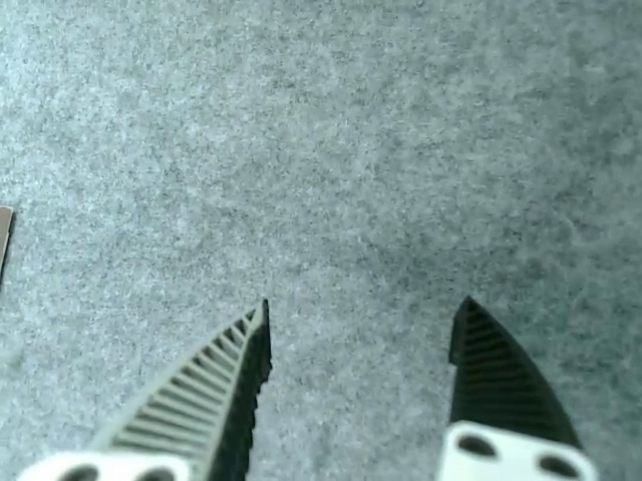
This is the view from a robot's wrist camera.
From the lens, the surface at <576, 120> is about 6.4 in away.
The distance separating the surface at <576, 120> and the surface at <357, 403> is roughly 5.2 in.
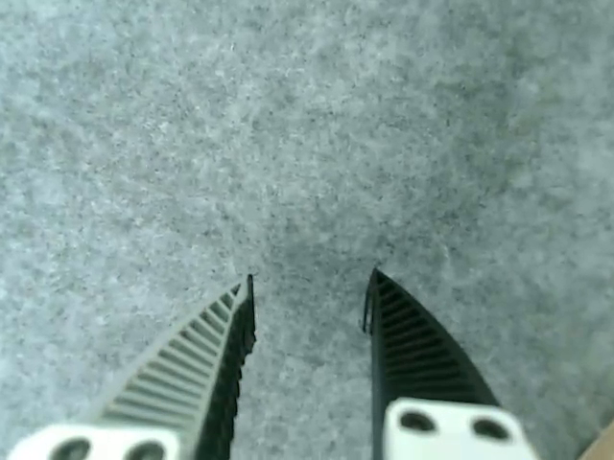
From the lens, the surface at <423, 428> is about 3.0 in away.
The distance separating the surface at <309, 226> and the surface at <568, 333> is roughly 3.6 in.
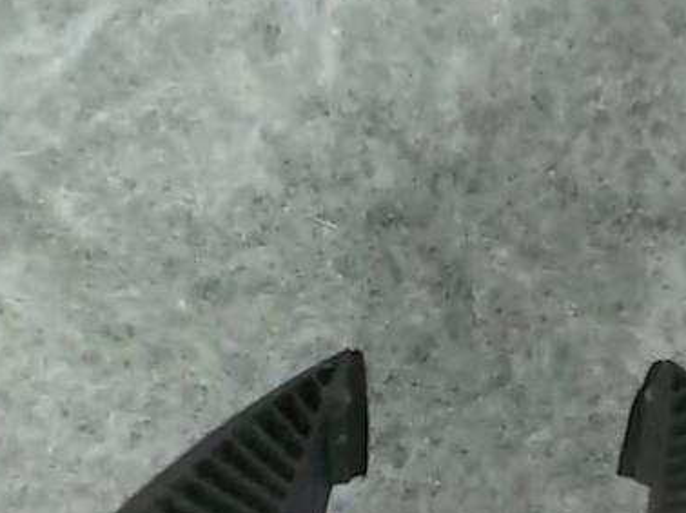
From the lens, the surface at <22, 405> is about 5.8 in away.
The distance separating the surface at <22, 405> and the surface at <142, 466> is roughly 0.9 in.
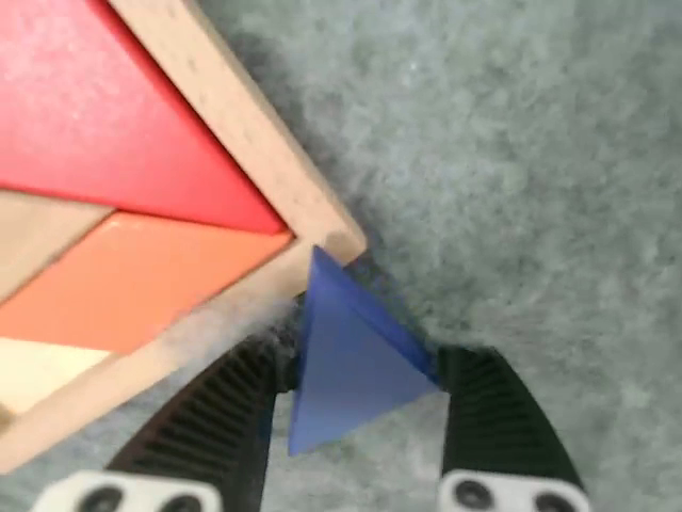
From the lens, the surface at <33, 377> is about 4.8 in away.
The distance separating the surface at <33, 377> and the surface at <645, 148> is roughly 5.8 in.
